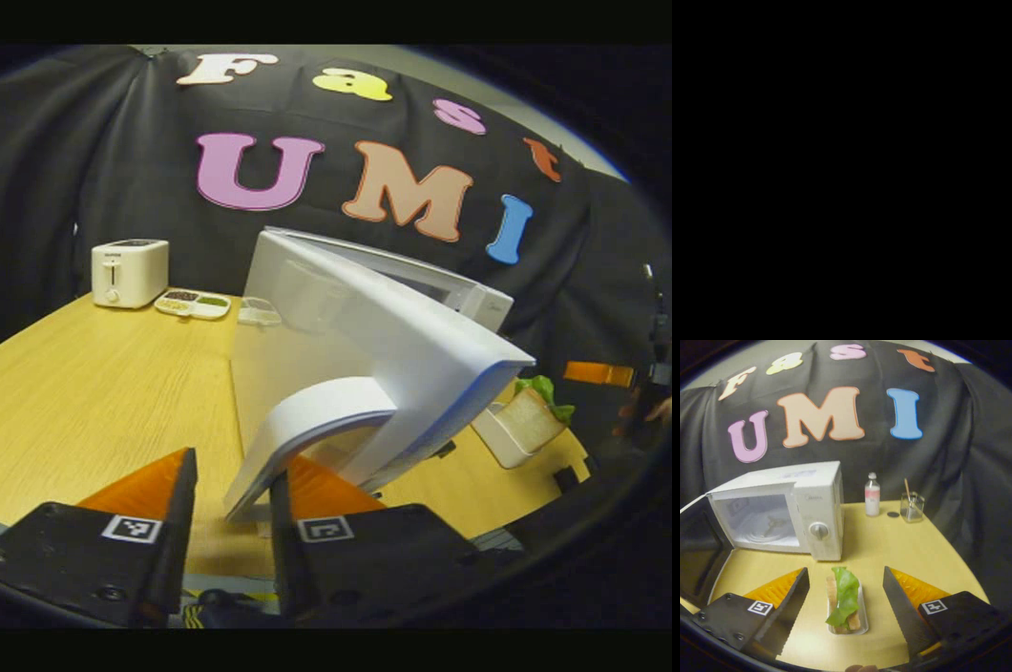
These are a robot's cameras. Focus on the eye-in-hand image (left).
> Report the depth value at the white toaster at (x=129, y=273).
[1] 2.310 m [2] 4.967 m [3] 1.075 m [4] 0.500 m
4
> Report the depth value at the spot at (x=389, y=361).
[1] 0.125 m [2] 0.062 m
1
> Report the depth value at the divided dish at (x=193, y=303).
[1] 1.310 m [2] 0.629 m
2
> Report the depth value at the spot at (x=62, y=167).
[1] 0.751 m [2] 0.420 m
2
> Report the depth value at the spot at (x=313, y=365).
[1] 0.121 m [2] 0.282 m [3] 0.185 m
3
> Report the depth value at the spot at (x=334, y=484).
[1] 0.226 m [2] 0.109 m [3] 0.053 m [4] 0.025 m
2
